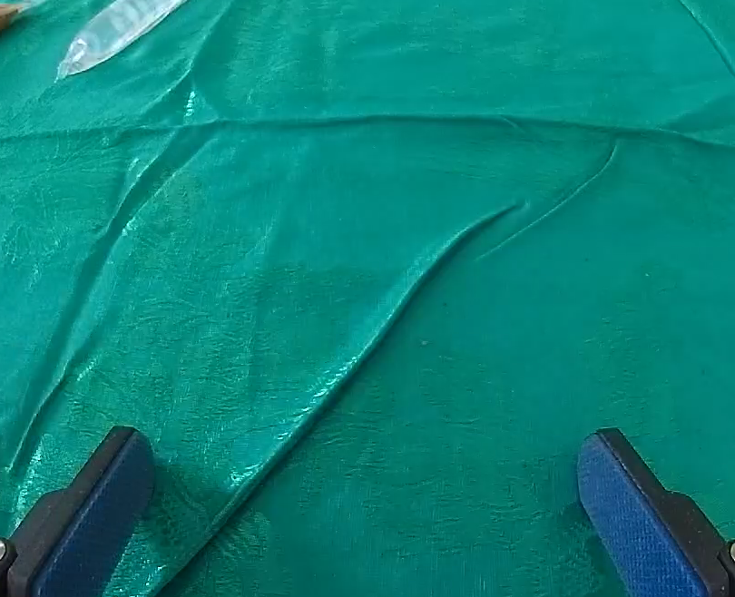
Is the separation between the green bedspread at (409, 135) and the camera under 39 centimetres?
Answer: yes
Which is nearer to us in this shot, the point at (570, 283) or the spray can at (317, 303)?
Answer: No spray can in view, so I can't say.
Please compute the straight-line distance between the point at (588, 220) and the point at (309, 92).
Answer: 10.5 centimetres
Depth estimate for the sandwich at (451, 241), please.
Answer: I can't tell, because I don't see any sandwich.
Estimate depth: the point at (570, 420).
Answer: 11.8 centimetres
